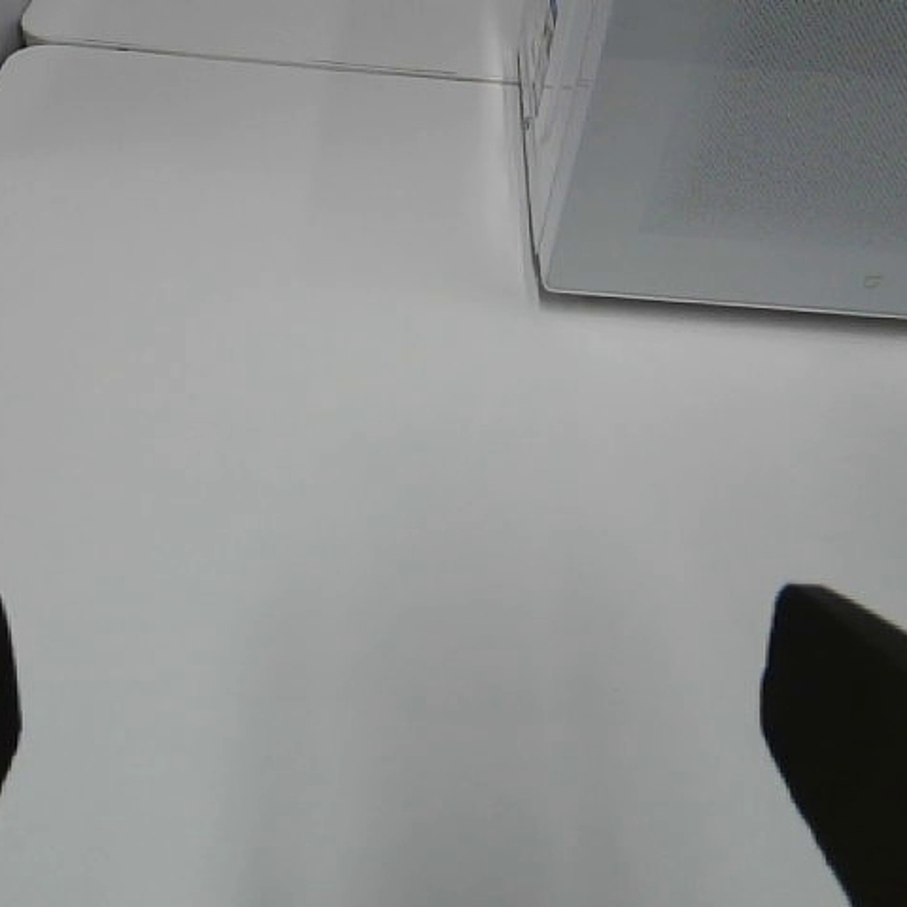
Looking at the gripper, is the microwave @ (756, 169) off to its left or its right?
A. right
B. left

A. right

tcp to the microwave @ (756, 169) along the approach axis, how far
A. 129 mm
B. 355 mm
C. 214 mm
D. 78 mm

B. 355 mm

